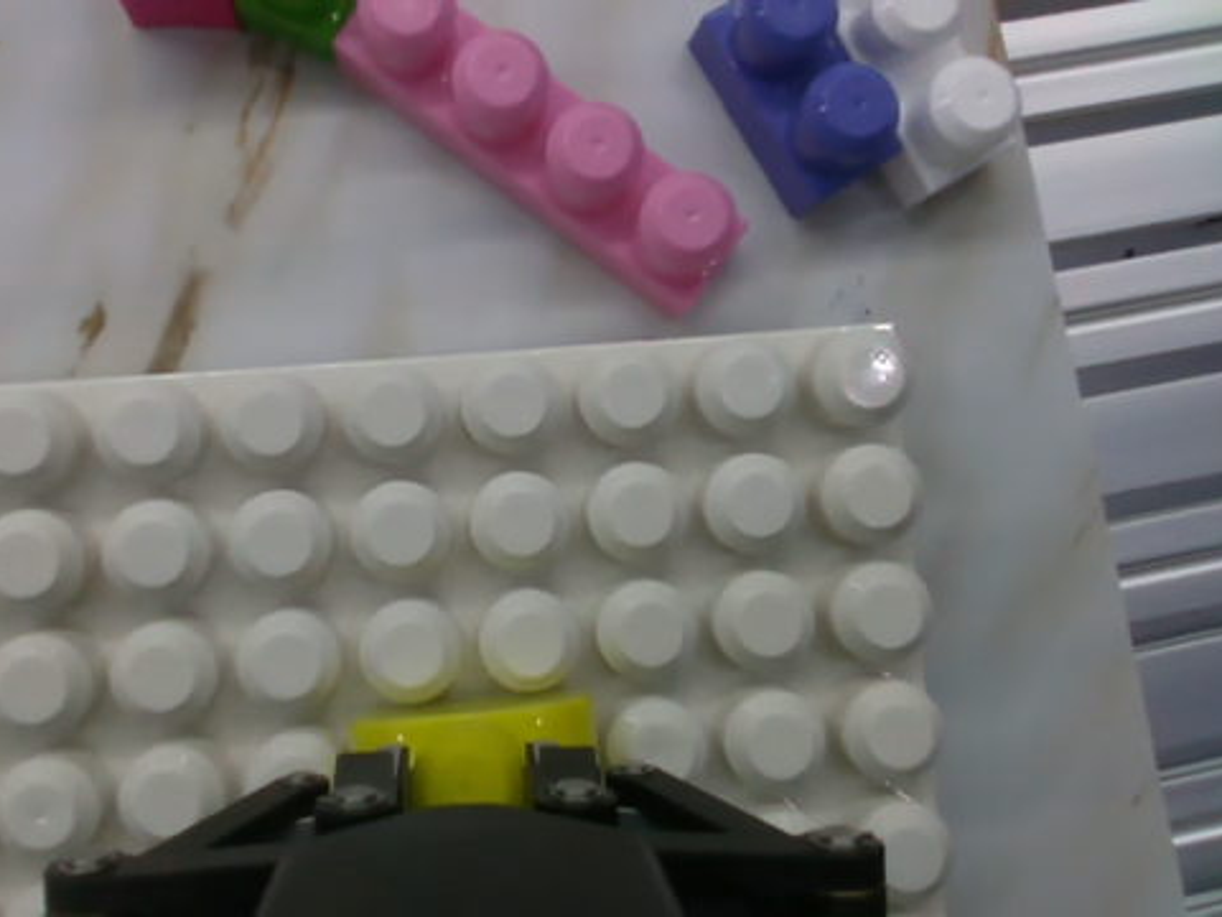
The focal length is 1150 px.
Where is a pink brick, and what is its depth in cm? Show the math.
Location: (459, 72)
Endpoints: (499, 190), (573, 92)
Apparent size = √((573 − 499)² + (190 − 92)²) = 123 px
True size ≈ 3.4 cm
Distance = focal length × true size ÷ apparent size = 1150 × 3.4 ÷ 123 = 31.8 cm
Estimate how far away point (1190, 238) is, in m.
0.36
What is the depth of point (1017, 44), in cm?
36.2
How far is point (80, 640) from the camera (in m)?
0.30
